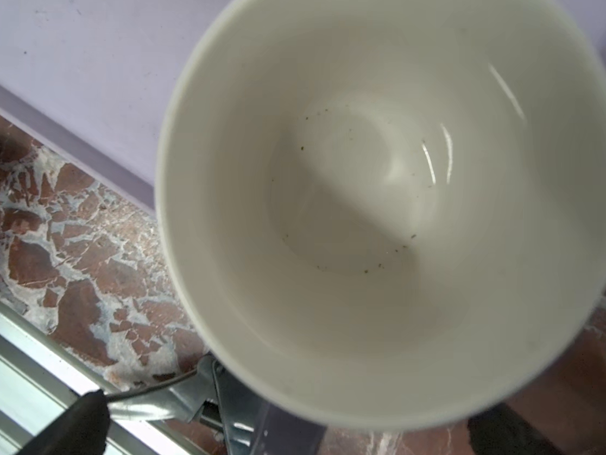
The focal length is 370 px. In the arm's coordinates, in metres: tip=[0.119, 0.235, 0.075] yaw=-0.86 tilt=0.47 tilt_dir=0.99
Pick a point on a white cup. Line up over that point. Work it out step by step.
White cup: pixel (392, 176)
Going straight down, the gripper lands at: (300, 321)
Error right in the image: about 0.039 m
Error up in the image: about 0.059 m
Image right, in the arm's axes = (cos(yaw), sin(yaw)) = (cos(-0.86), sin(-0.86)) = (0.652, -0.758)
Image up, in the arm's axes = (-sin(yaw), cos(yaw)) = (0.758, 0.652)
Move = error right * image right + error up * image up = 0.039 * (0.652, -0.758) + 0.059 * (0.758, 0.652) = (0.070, 0.009) m
Goal = tip + move = (0.119, 0.235) + (0.070, 0.009) = (0.189, 0.244) m
Length of the move = sqrt(0.070^2 + 0.009^2) = 0.071 m
Lined up before the move (within 0.02 m)? 0.071 >= 0.02, so no
